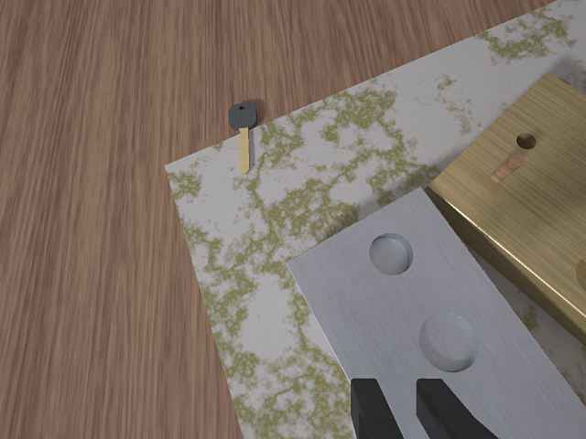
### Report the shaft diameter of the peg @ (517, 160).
0.6 cm

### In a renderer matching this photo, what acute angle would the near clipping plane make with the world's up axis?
73 degrees

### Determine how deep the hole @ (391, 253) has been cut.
1.0 cm

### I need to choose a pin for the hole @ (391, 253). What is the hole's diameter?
2.0 cm

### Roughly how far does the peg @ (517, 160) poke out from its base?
1.8 cm

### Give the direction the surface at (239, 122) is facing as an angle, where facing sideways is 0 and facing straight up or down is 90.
90 degrees

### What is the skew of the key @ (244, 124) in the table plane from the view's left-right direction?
86 degrees

